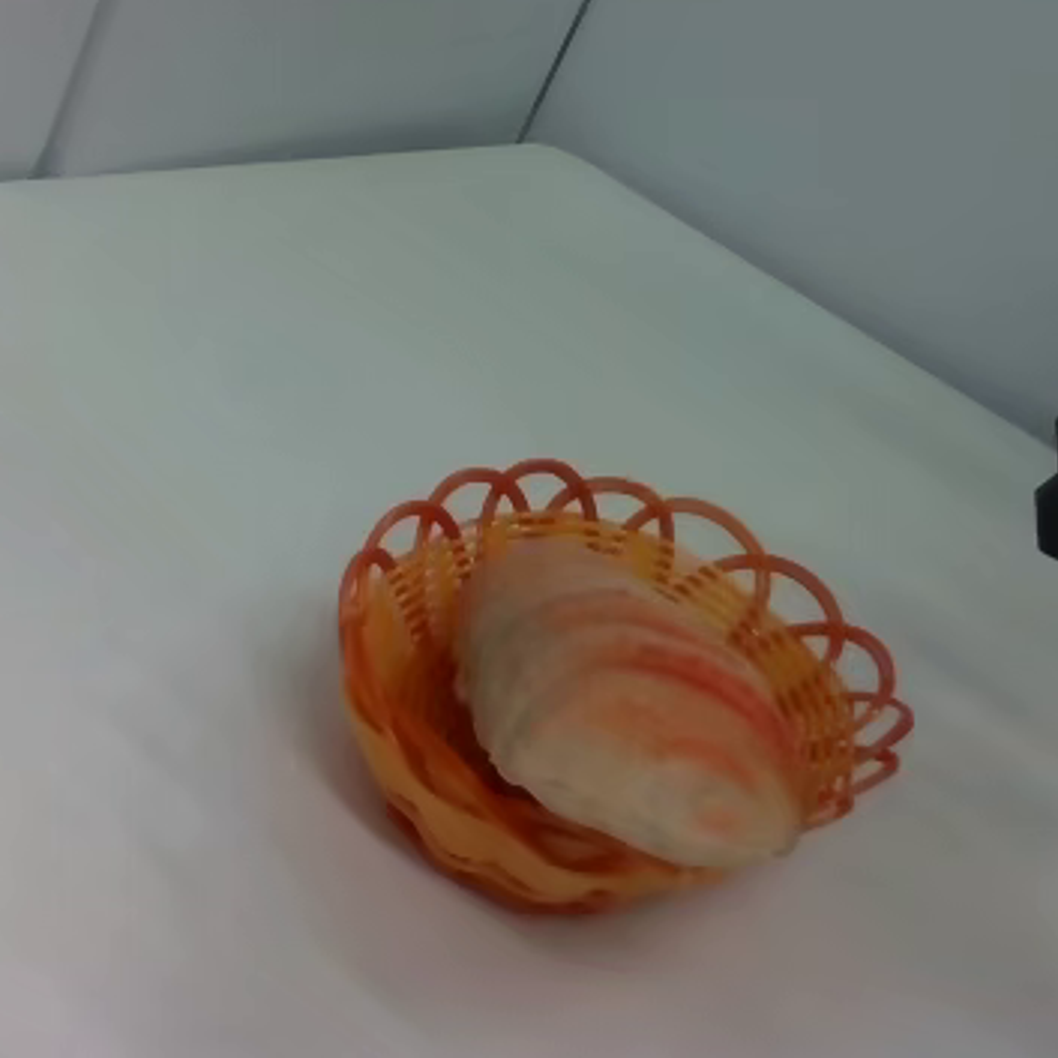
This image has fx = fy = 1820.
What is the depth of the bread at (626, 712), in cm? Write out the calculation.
Physical size ≈ 8.9 cm
Endpoints: (466, 594), (793, 837)
Size in the image = √((793 − 466)² + (837 − 594)²) = 407 px
Depth = focal length × physical size ÷ size in the image = 1820 × 8.9 ÷ 407 = 39.8 cm
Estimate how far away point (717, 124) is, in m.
0.921
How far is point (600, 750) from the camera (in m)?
0.364
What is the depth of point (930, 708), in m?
0.561
